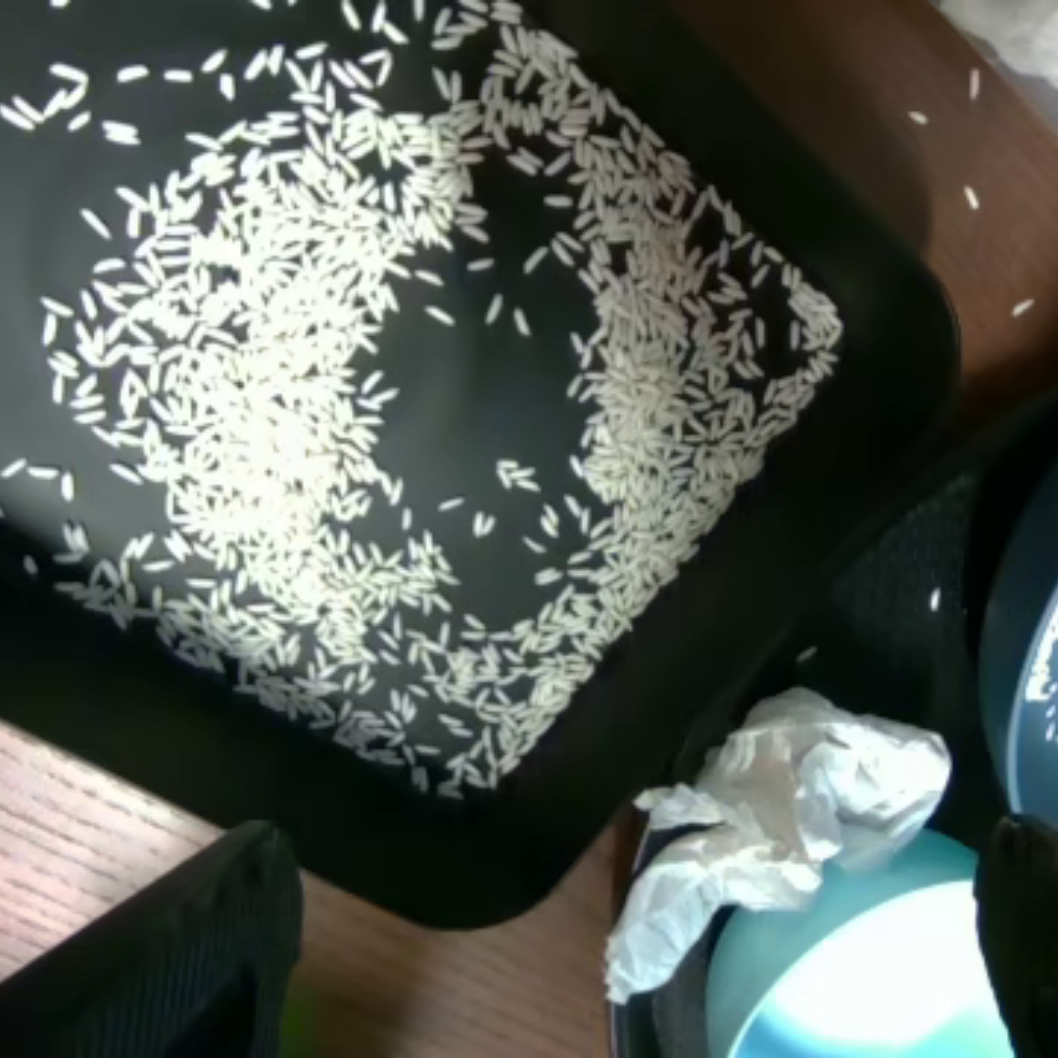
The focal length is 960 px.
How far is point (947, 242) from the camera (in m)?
0.245
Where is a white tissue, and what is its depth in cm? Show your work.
Pixel: (821, 783)
Edge pixels: (714, 760), (796, 906)
Span in the image = sqrt((796 - 714)^2 + (906 - 760)^2) = 167 px
Real span ≈ 4.3 cm
Distance from the camera = focal length * real span / span in the image = 960 * 4.3 / 167 = 24.7 cm
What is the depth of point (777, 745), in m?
0.241
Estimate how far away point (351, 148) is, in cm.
20.2
